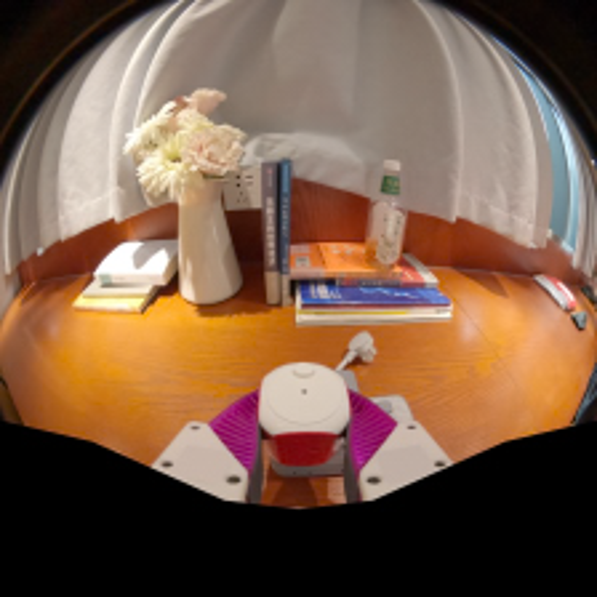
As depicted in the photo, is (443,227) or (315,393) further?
(443,227)

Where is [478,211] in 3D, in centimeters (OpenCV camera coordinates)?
(46.0, -22.0, 42.9)

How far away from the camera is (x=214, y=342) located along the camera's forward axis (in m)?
0.325

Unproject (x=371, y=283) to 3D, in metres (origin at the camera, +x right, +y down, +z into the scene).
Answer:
(0.132, -0.025, 0.410)

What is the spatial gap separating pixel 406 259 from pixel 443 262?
173 millimetres

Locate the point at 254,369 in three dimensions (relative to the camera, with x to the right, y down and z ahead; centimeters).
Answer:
(-5.7, 9.1, 28.6)

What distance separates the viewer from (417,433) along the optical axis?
8.3 cm

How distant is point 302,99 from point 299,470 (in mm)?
599

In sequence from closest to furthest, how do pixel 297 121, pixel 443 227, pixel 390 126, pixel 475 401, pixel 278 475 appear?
pixel 278 475
pixel 475 401
pixel 390 126
pixel 297 121
pixel 443 227

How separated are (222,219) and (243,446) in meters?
0.371

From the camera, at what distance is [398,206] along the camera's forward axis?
0.351 metres

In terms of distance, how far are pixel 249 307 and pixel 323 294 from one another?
5.12 inches

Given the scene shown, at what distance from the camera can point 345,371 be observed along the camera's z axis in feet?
0.810

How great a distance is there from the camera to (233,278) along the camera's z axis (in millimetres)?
415

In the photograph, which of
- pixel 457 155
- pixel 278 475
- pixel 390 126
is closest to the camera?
pixel 278 475

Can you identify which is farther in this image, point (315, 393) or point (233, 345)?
point (233, 345)

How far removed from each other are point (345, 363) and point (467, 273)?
1.766 feet

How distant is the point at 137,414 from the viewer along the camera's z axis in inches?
8.08

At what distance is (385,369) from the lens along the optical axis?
0.285m

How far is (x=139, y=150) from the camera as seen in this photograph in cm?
22.9

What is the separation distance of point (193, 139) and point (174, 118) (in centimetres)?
8.4

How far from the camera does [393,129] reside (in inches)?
13.75
